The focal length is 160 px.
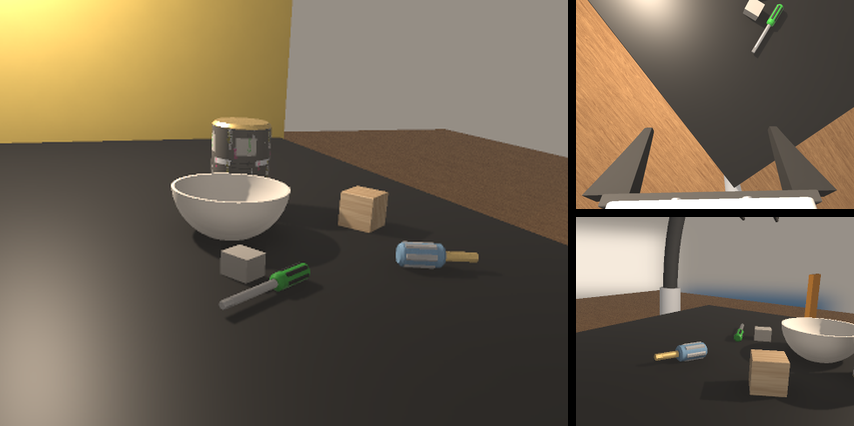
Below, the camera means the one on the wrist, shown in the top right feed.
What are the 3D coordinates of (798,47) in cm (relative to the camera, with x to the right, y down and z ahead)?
(18.4, -12.5, 35.4)

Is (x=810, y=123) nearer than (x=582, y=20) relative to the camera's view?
Yes

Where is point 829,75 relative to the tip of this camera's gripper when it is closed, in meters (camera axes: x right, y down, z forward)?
(0.261, -0.085, 0.238)

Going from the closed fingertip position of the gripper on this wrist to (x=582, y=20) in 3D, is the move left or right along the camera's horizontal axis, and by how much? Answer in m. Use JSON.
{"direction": "left", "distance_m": 0.788}

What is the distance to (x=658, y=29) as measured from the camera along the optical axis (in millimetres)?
349

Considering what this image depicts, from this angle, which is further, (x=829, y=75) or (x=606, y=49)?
(x=606, y=49)

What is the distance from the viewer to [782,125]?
378mm

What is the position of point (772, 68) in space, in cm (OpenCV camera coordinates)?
(12.9, -8.0, 36.0)

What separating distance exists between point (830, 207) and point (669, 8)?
4.954ft

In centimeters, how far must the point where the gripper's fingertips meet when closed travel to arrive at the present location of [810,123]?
34.2

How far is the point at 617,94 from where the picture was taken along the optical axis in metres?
1.016

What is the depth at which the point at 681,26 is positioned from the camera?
34.8 cm

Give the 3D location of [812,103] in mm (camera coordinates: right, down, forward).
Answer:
(225, -2, 371)

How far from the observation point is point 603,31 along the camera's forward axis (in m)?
0.965

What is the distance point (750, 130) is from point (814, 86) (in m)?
0.175

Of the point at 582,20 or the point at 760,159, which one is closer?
the point at 760,159

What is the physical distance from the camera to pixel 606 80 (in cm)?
100.4

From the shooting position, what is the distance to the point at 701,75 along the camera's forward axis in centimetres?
36.2

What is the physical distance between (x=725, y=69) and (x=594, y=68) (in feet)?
3.310

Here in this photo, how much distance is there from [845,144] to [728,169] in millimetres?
1076

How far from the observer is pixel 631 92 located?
3.327 ft

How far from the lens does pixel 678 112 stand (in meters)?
0.373

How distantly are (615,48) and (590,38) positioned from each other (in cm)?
15.9

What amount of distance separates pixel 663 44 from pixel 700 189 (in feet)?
3.396

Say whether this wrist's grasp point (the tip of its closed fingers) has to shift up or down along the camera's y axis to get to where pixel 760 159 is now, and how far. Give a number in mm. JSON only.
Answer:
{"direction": "down", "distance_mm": 114}
